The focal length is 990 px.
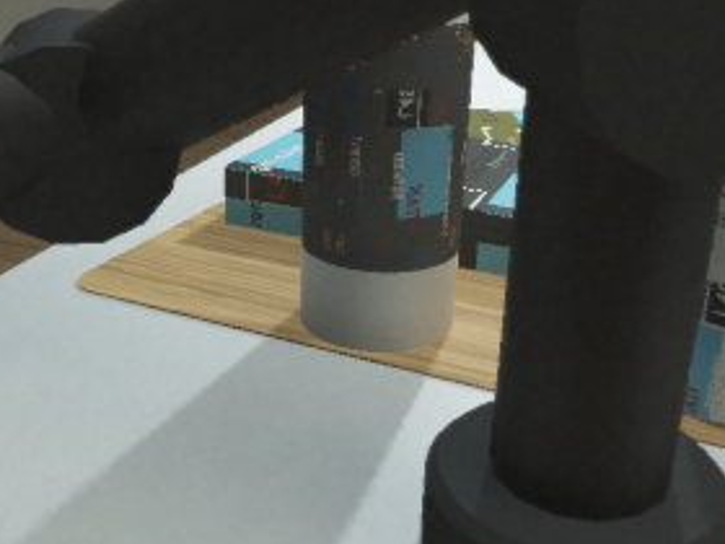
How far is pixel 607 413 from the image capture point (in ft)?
0.918

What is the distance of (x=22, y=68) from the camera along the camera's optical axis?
360 millimetres

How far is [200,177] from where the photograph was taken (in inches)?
27.02

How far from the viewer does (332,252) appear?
448 mm

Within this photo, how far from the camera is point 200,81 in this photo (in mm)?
342

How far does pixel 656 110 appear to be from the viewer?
22.9cm

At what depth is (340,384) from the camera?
43.5 cm

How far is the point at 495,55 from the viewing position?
0.289m

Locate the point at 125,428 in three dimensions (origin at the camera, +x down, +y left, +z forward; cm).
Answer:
(6.1, 9.2, 40.0)

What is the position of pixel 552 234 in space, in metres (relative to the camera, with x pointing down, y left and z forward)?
(-0.010, -0.052, 0.268)

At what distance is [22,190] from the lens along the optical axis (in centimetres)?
37.5
